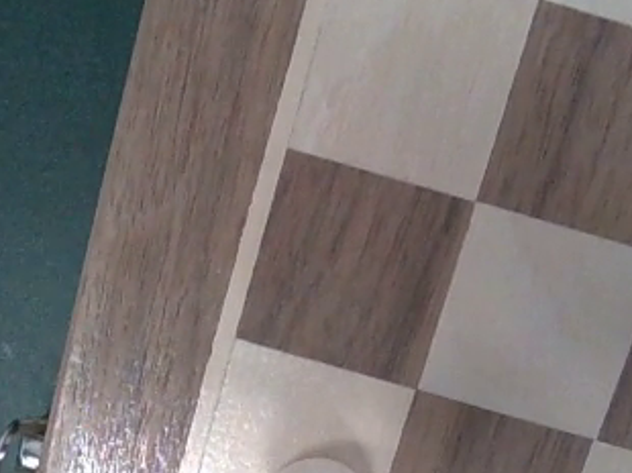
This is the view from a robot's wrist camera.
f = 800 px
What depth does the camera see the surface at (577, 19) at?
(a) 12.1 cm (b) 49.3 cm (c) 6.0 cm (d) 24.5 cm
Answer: a
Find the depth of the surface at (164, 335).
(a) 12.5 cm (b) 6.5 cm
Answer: a
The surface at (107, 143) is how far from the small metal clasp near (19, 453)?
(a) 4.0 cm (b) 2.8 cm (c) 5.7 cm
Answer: c
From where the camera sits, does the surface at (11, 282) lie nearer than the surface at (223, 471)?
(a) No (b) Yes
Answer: a
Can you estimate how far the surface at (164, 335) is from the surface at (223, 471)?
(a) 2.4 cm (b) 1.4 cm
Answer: a
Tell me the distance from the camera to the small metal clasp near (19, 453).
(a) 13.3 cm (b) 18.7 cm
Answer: a
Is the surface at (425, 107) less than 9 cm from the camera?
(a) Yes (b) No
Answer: b
